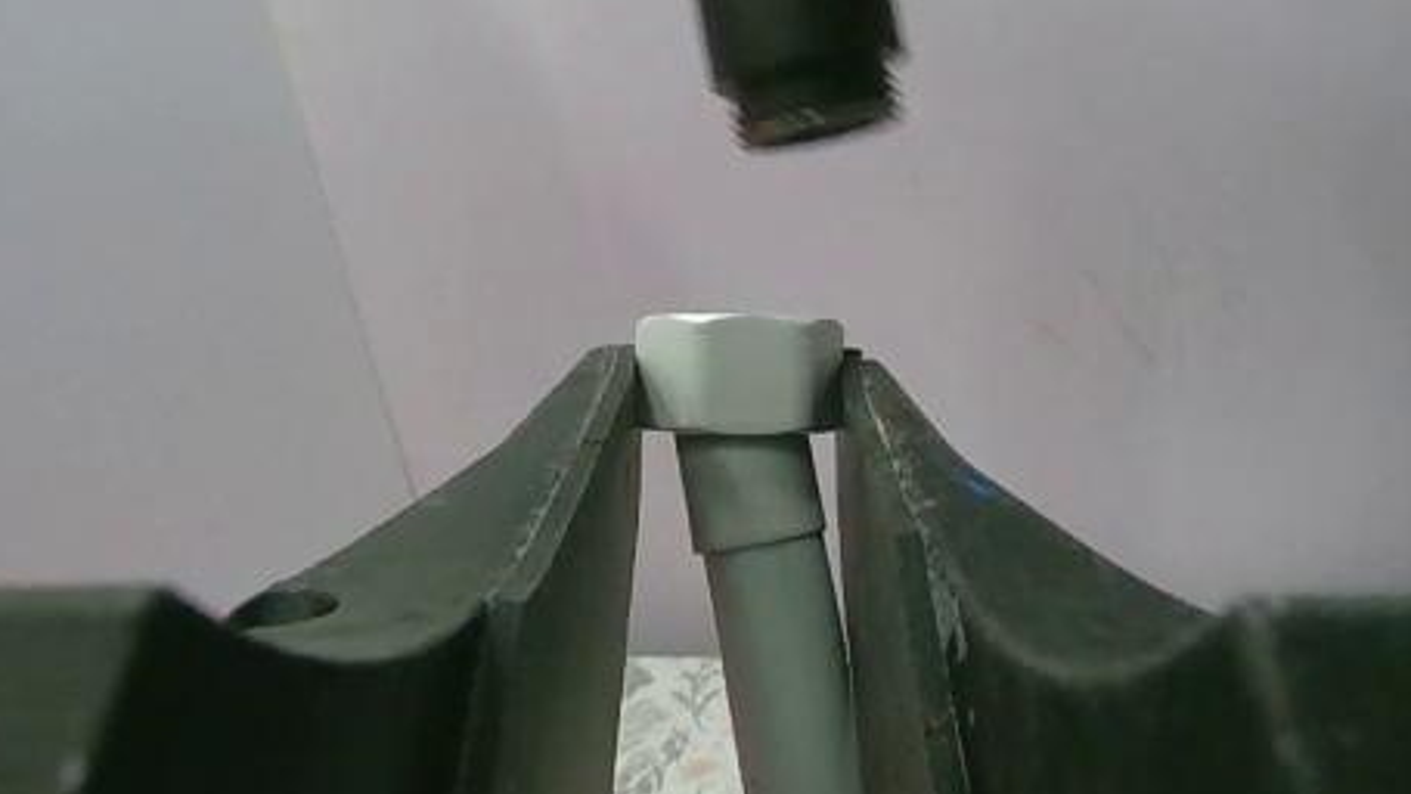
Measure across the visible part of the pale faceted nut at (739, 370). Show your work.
Physical size ≈ 1.3 cm
Edge pixels: (739, 314), (739, 435)
Apparent size = 435 - 314 = 121 px
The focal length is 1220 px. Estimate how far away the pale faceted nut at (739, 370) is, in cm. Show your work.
Depth = focal length · physical size / apparent size = 1220 · 1.3 / 121 = 13.1 cm
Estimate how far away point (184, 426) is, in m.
0.819
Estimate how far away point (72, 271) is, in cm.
76.4
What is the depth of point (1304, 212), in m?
0.676
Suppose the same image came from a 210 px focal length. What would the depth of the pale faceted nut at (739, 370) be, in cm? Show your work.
Depth = focal length · physical size / apparent size = 210 · 1.3 / 121 = 2.3 cm
